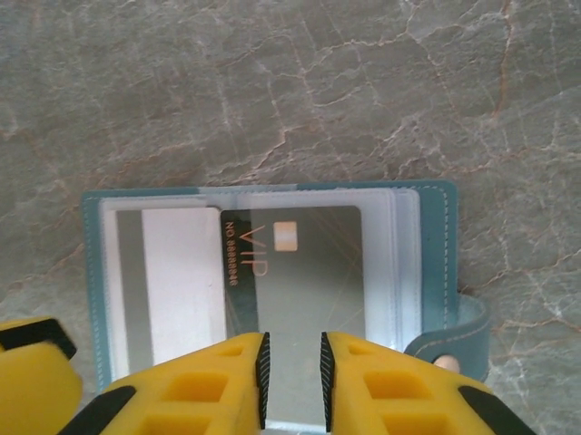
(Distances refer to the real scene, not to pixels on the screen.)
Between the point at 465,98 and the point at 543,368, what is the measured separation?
0.101 metres

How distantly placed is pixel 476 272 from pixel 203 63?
135mm

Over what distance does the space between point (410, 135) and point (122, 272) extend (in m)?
0.137

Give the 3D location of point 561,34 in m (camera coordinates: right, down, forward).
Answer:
(0.088, -0.059, 0.116)

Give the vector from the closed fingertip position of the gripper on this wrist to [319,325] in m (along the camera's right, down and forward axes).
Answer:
(0.009, 0.007, 0.042)

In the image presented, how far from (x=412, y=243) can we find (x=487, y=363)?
0.044m

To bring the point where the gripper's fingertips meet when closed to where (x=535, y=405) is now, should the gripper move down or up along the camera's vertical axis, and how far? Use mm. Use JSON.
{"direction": "down", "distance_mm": 34}

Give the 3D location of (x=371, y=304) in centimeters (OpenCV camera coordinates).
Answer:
(2.9, 3.3, 13.1)

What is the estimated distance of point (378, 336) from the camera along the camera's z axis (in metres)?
0.131

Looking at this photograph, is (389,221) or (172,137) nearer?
(389,221)

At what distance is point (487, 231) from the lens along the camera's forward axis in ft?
0.415

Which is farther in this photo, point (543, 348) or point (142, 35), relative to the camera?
point (142, 35)

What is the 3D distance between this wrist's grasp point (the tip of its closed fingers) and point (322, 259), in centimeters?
4.5

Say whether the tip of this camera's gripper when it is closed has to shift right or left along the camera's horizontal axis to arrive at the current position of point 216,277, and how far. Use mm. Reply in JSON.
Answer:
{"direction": "left", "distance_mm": 32}

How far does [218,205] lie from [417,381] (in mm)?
99

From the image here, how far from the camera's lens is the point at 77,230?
17.2 centimetres

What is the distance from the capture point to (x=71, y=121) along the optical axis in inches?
6.58

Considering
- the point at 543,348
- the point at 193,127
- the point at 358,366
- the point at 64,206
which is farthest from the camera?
the point at 64,206

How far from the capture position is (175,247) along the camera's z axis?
0.491ft

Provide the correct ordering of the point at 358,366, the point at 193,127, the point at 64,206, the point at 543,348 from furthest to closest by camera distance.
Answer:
1. the point at 64,206
2. the point at 193,127
3. the point at 543,348
4. the point at 358,366

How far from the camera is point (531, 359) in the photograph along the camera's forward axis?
12.7cm

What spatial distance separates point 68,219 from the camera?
0.172m

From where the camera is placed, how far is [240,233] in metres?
0.140

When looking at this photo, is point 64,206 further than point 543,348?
Yes

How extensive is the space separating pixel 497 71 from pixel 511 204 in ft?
0.152

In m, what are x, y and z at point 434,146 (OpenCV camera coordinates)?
(0.051, -0.025, 0.129)

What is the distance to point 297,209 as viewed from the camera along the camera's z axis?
0.438 ft
